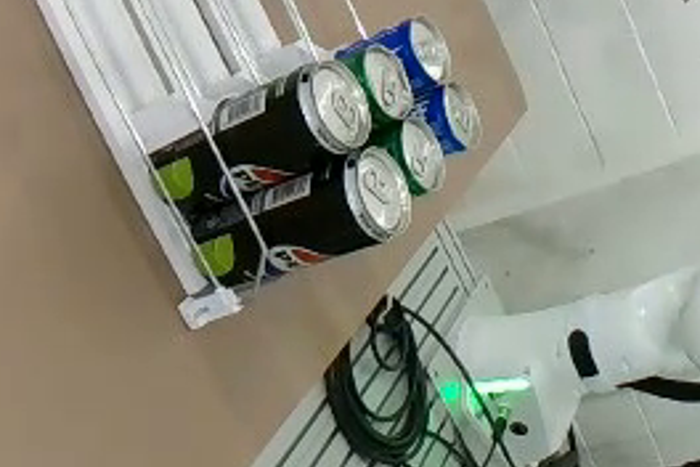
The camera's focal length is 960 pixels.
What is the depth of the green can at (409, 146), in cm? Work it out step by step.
True span ≈ 5.0 cm
Opposite edges: (393, 125), (439, 184)
Span in pixels = √((439 - 393)² + (184 - 125)²) = 75 px
Distance = focal length · true span / span in pixels = 960 · 5.0 / 75 = 64.0 cm
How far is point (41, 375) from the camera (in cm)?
47.7
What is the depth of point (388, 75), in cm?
60.0
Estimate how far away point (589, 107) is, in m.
2.200
